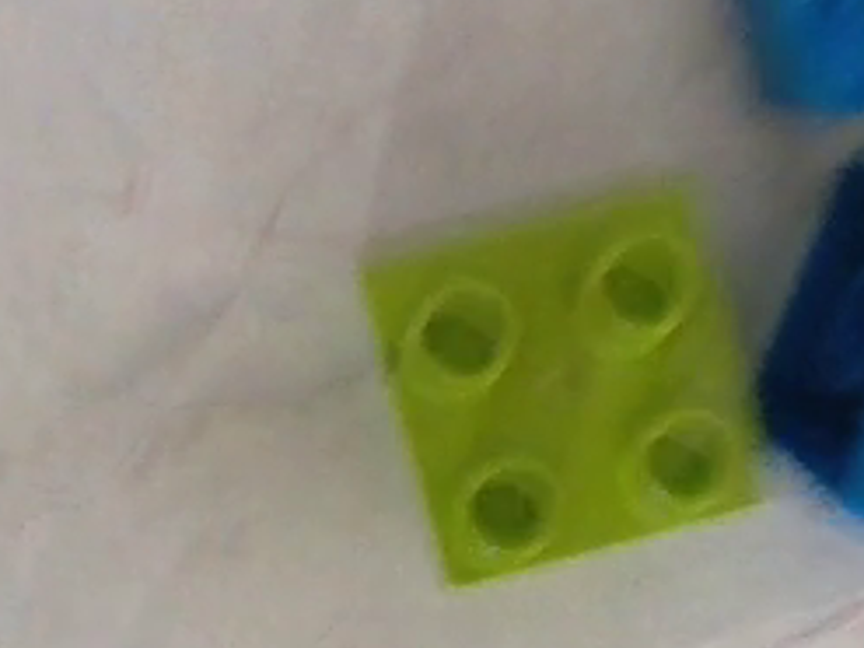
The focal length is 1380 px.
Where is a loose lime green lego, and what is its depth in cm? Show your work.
Pixel: (564, 376)
Endpoints: (401, 426), (738, 333)
Apparent size = sqrt((738 - 401)^2 + (426 - 333)^2) = 350 px
Actual size: about 3.1 cm
Depth = focal length * actual size / apparent size = 1380 * 3.1 / 350 = 12.2 cm
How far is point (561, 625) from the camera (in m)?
0.147
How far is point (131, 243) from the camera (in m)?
0.142
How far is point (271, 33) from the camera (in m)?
0.139
